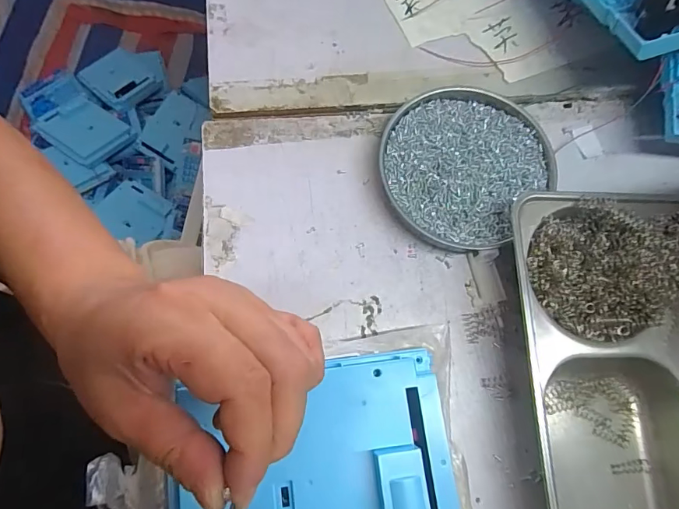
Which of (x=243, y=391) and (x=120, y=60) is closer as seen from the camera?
(x=243, y=391)

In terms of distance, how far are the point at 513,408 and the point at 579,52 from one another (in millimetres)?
322

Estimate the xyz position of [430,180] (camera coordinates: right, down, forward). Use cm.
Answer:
(7.4, -5.9, 35.5)

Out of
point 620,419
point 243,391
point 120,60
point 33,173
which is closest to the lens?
point 243,391

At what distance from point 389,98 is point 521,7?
162mm

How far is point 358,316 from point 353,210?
85 mm

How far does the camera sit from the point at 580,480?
30.4 centimetres

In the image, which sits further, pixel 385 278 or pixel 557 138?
pixel 557 138

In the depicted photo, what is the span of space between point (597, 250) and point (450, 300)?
107 millimetres

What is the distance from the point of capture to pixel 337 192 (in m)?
0.358

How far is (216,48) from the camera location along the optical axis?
0.381 metres

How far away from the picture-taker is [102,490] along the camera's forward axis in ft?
0.837

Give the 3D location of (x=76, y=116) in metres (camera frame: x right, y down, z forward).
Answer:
(-0.561, -0.295, 0.941)

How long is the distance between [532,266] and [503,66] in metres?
0.192

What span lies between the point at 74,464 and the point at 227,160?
29.0 centimetres

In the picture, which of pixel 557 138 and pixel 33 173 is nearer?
pixel 33 173

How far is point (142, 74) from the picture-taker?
3.351 feet

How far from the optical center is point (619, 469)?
0.306 meters

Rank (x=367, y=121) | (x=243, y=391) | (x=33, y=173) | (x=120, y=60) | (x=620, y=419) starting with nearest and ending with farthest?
(x=243, y=391) → (x=33, y=173) → (x=620, y=419) → (x=367, y=121) → (x=120, y=60)

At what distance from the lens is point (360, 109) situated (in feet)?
1.231

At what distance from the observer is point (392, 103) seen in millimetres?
375

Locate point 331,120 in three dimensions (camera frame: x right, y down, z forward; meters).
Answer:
(-0.007, -0.114, 0.375)

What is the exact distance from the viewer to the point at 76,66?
103.4 centimetres
